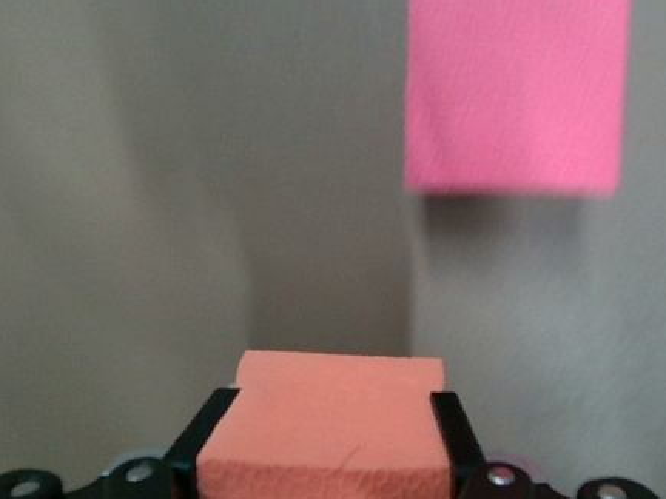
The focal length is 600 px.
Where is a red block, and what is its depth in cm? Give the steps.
Location: (518, 77)
Endpoints: (406, 76), (625, 79)
Apparent span = √((625 − 406)² + (79 − 76)²) = 219 px
True span ≈ 5.9 cm
Distance from the camera = focal length × true span ÷ apparent span = 600 × 5.9 ÷ 219 = 16.2 cm
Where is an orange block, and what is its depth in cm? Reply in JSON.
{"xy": [322, 470], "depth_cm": 12.0}
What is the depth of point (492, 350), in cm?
23.2
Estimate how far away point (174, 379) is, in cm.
25.6
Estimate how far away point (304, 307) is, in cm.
24.3
